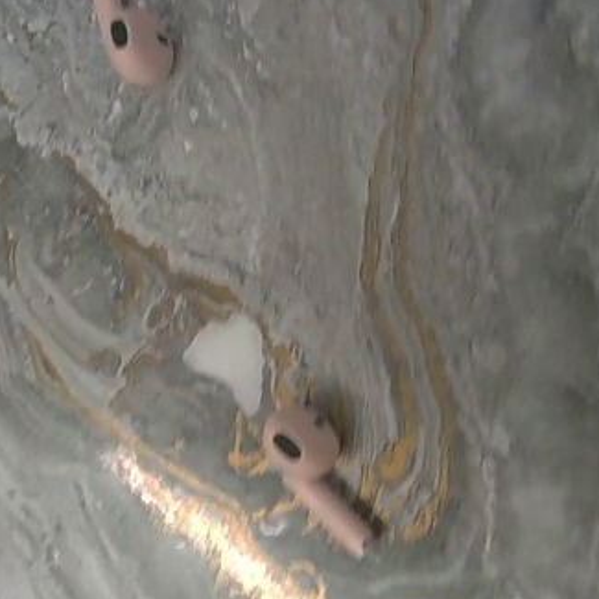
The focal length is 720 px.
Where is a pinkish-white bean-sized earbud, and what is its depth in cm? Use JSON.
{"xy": [140, 50], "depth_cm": 14.8}
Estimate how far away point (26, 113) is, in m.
0.179
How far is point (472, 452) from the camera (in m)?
0.136
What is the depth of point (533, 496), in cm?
13.1
